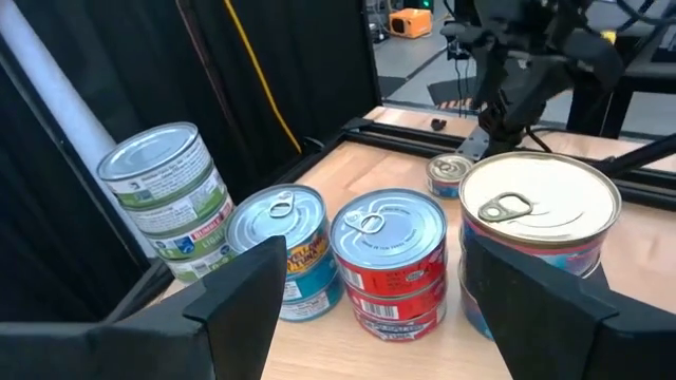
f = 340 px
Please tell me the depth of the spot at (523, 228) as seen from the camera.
7.6 in
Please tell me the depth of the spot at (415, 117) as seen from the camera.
35.4 in
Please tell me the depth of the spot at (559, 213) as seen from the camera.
7.7 in
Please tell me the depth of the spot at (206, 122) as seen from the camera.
68.9 in
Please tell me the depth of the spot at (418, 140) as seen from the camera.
31.6 in
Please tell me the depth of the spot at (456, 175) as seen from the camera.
24.2 in
